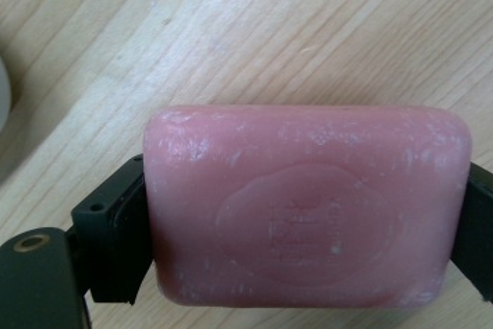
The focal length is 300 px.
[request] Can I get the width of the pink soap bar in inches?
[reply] about 1.8 in
